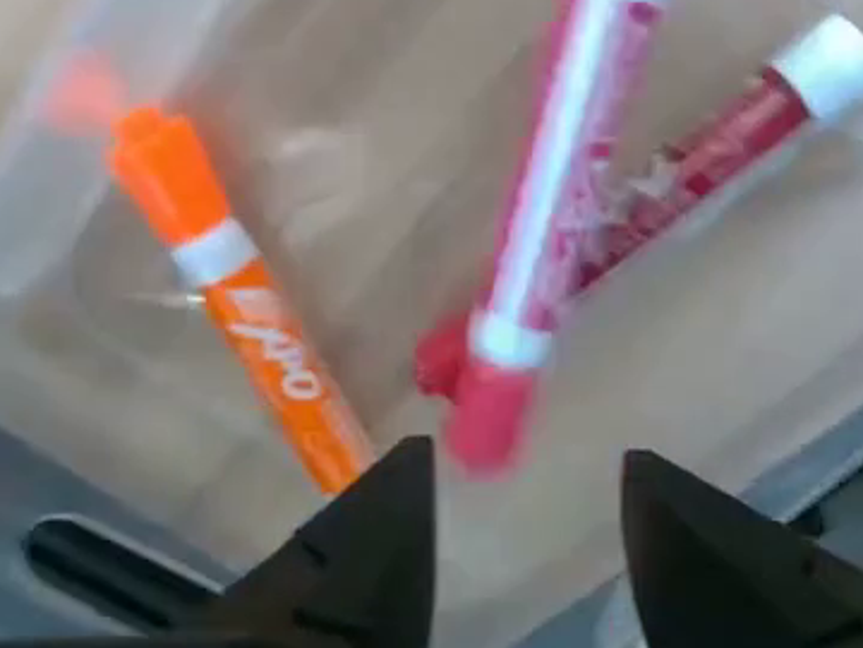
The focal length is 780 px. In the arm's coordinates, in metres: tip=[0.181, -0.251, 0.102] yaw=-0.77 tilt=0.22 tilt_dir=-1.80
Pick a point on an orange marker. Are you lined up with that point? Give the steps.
Orange marker: pixel (236, 315)
Going straight down, the gripper lands at: (461, 232)
Error right in the picture ~ -0.052 m
Error up in the picture ~ -0.011 m
Picture right, in the arm's axes = (cos(yaw), sin(yaw)) = (cos(-0.77), sin(-0.77)) = (0.718, -0.696)
Picture up, in the arm's axes = (-sin(yaw), cos(yaw)) = (0.696, 0.718)
Move = error right * picture right + error up * picture up = -0.052 * (0.718, -0.696) + (-0.011) * (0.696, 0.718) = (-0.045, 0.028) m
New position = tip + move = (0.181, -0.251) + (-0.045, 0.028) = (0.136, -0.223) m
Length of the move = sqrt((-0.045)**2 + 0.028**2) = 0.053 m
Lined up (within 0.02 m)? 0.053 >= 0.02, so no
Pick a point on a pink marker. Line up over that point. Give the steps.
Pink marker: pixel (550, 174)
Going straight down, the gripper lands at: (461, 232)
Error right in the picture ~ 0.015 m
Error up in the picture ~ 0.022 m
Picture right, in the arm's axes = (cos(yaw), sin(yaw)) = (cos(-0.77), sin(-0.77)) = (0.718, -0.696)
Picture up, in the arm's axes = (-sin(yaw), cos(yaw)) = (0.696, 0.718)
Move = error right * picture right + error up * picture up = 0.015 * (0.718, -0.696) + 0.022 * (0.696, 0.718) = (0.026, 0.005) m
New position = tip + move = (0.181, -0.251) + (0.026, 0.005) = (0.207, -0.246) m
Length of the move = sqrt(0.026**2 + 0.005**2) = 0.026 m
Lined up already (within 0.02 m)? 0.026 >= 0.02, so no
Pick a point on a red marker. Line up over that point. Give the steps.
Red marker: pixel (720, 135)
Going straight down, the gripper lands at: (461, 232)
Error right in the picture ~ 0.054 m
Error up in the picture ~ 0.026 m
Picture right, in the arm's axes = (cos(yaw), sin(yaw)) = (cos(-0.77), sin(-0.77)) = (0.718, -0.696)
Picture up, in the arm's axes = (-sin(yaw), cos(yaw)) = (0.696, 0.718)
Move = error right * picture right + error up * picture up = 0.054 * (0.718, -0.696) + 0.026 * (0.696, 0.718) = (0.057, -0.019) m
New position = tip + move = (0.181, -0.251) + (0.057, -0.019) = (0.238, -0.270) m
Length of the move = sqrt(0.057**2 + (-0.019)**2) = 0.060 m
Lined up already (within 0.02 m)? 0.060 >= 0.02, so no
